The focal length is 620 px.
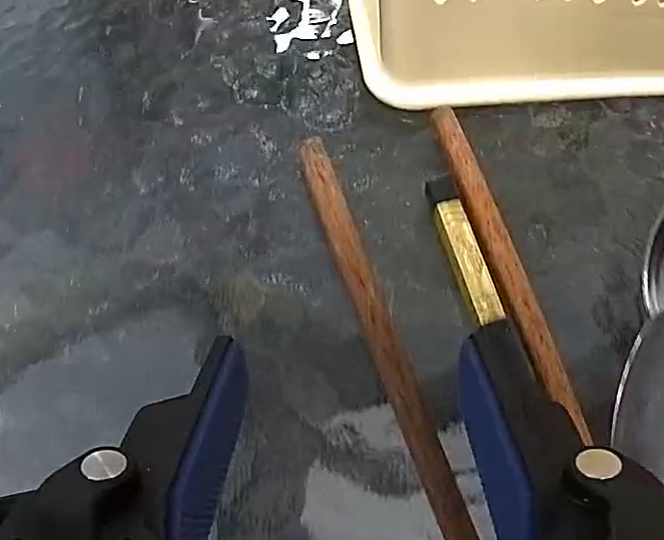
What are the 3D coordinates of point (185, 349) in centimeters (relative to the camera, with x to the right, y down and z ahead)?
(-3.4, 1.9, 13.9)

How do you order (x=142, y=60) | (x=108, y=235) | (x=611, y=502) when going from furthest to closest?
(x=142, y=60) > (x=108, y=235) > (x=611, y=502)

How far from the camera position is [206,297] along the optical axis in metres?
0.145

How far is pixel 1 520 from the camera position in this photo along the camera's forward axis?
0.069m

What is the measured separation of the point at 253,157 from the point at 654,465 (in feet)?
0.412

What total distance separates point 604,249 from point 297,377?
8.4 centimetres

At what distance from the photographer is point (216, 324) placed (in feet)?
0.466

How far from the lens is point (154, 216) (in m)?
0.157

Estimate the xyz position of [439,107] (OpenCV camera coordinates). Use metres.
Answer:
(0.031, -0.046, 0.169)

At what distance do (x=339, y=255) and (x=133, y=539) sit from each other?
0.300ft

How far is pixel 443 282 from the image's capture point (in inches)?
5.74

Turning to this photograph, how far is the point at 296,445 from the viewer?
0.420 ft

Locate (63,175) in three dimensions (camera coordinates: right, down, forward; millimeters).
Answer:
(-78, -25, 164)

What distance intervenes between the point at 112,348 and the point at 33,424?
0.090ft

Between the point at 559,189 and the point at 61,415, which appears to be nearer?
the point at 61,415

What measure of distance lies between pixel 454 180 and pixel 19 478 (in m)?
0.130

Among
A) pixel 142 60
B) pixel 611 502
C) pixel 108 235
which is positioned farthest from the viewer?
pixel 142 60

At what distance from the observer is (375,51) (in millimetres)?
177

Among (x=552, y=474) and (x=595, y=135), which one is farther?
(x=595, y=135)

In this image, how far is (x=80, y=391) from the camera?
13.4cm

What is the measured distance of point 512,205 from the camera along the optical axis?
15.6cm

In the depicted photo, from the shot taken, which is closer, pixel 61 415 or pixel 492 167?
pixel 61 415

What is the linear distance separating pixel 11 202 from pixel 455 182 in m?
0.125
